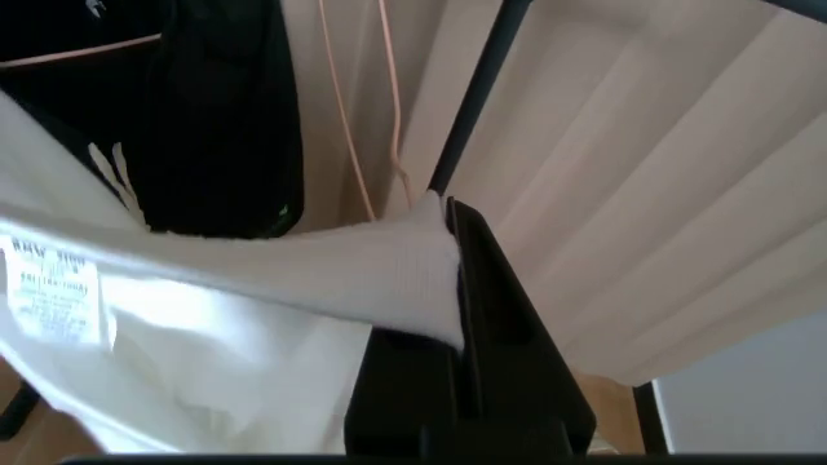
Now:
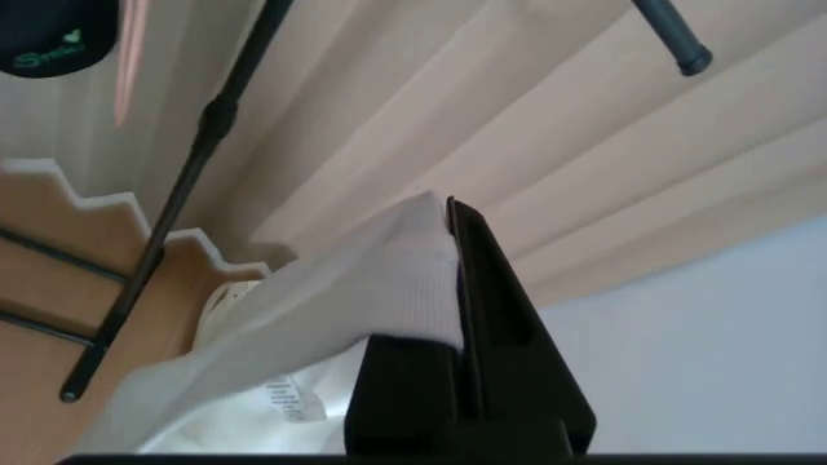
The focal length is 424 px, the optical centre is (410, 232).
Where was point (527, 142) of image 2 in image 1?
[692, 171]
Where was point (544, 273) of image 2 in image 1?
[754, 295]
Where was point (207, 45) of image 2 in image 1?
[363, 180]
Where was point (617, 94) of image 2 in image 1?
[793, 94]
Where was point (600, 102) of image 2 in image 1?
[772, 108]
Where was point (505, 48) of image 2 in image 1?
[642, 95]
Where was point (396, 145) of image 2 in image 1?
[547, 212]
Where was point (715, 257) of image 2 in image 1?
out of view
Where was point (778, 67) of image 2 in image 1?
out of view
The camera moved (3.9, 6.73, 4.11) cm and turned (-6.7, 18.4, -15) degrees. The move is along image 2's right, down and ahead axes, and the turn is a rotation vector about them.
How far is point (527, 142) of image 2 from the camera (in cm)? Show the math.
In image 1: (692, 171)
Lens distortion: small
With the camera's turn undone = (692, 171) rotated by (6.7, -18.4, 15) degrees = (540, 182)
Parallax in y = 182 - 142 = 40 px
Pixels from centre = 182 - 232 = -50 px
Depth = (focal length × move down - pixels from centre × move ahead) / parallax = (424 × 6.73 - (-50) × 4.11) / 40 = (2853.52 - (-205.5)) / 40 = 3059.02 / 40 = 76.5 cm
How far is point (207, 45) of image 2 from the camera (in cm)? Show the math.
In image 1: (363, 180)
Lens distortion: small
With the camera's turn undone = (363, 180) rotated by (6.7, -18.4, 15) degrees = (238, 91)
Parallax in y = 91 - 45 = 46 px
Pixels from centre = 91 - 232 = -141 px
Depth = (focal length × move down - pixels from centre × move ahead) / parallax = (424 × 6.73 - (-141) × 4.11) / 46 = (2853.52 - (-579.51)) / 46 = 3433.03 / 46 = 74.6 cm
